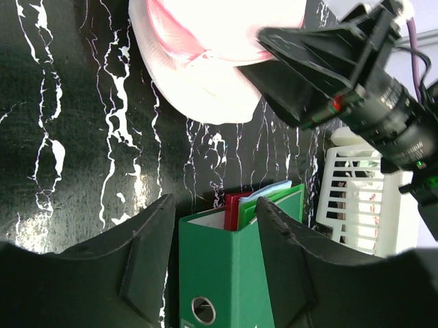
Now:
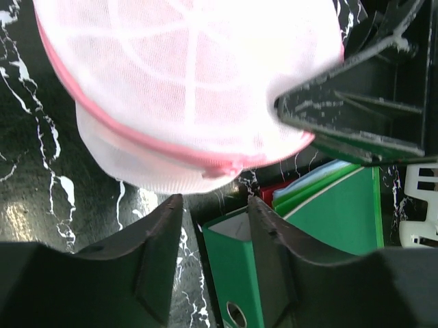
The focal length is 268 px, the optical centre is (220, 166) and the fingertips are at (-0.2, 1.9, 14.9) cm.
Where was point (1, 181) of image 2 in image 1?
out of view
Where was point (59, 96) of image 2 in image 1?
[72, 56]
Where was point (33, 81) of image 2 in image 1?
[50, 32]
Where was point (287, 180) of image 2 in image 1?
[243, 193]
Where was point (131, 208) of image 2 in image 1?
[116, 190]
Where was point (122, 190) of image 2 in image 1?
[111, 170]
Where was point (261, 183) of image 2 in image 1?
[225, 190]
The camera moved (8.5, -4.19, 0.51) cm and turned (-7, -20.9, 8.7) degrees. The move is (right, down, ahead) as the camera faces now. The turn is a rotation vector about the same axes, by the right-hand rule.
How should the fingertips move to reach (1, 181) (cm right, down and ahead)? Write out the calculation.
Match in image 1: out of view, so can't triangulate
Depth by eye ≈ 20.7 cm
Right of the camera ≈ -17.1 cm
Down from the camera ≈ 1.2 cm
Offset = (right, down, depth) − fingertips = (-17.1, 1.2, 20.7) − (-0.2, 1.9, 14.9) = (-16.9, -0.7, 5.8) cm
Would the fingertips close on that exact spot? no
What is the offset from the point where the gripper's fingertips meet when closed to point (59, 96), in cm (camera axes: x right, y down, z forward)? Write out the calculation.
Match in image 1: (72, 56)
Lens distortion: small
With the camera's turn undone = (72, 56) rotated by (7, 20.9, -8.7) degrees = (162, 48)
Parallax in x = 162 − 59 = 103 px
Pixels from centre = 162 − 220 = -58 px
Depth = (focal length × move right − pixels from centre × move ahead) / parallax = (268 × 8.5 − (-58) × 0.51) / 103 = (2278 − (-29.58)) / 103 = 2307.58 / 103 = 22.4 cm
Right of the camera ≈ -13.6 cm
Down from the camera ≈ -5.9 cm
Offset = (right, down, depth) − fingertips = (-13.6, -5.9, 22.4) − (-0.2, 1.9, 14.9) = (-13.4, -7.8, 7.5) cm
Would the fingertips close on that exact spot? no
